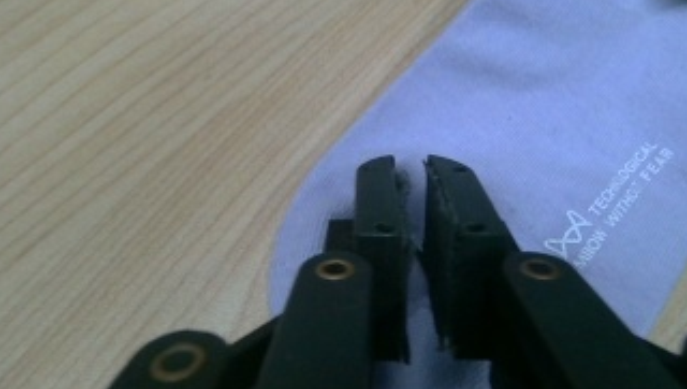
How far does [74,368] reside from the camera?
0.109m

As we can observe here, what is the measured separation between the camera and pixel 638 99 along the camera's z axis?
108 mm

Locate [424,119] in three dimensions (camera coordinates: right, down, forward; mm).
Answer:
(19, -18, 109)

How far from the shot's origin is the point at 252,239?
118 mm

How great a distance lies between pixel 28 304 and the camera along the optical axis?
0.375 feet

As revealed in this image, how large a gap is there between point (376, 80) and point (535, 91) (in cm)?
4.4

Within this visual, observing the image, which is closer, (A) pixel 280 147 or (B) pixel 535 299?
(B) pixel 535 299

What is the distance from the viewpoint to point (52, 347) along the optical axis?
0.110 m

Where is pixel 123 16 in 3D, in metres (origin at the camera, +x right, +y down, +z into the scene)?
(-0.068, -0.055, 0.144)

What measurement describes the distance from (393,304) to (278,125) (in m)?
0.068

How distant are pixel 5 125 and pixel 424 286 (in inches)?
4.82

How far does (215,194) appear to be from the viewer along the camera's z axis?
0.122 meters

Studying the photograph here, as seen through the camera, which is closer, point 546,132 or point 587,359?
point 587,359

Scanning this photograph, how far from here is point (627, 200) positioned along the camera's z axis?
0.319ft

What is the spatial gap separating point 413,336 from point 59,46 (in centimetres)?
13.2

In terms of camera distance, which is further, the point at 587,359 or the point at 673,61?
the point at 673,61

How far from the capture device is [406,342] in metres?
0.083
